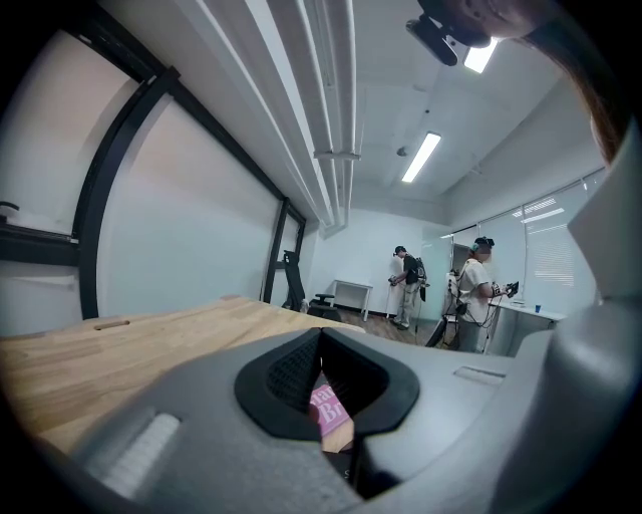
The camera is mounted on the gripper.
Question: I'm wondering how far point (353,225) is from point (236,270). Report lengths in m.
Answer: 3.02

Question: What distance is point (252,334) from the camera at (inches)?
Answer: 19

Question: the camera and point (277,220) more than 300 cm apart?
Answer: no

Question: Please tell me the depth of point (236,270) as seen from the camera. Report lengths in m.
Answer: 1.31

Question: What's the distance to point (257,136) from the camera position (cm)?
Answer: 84

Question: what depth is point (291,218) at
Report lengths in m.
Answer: 2.32

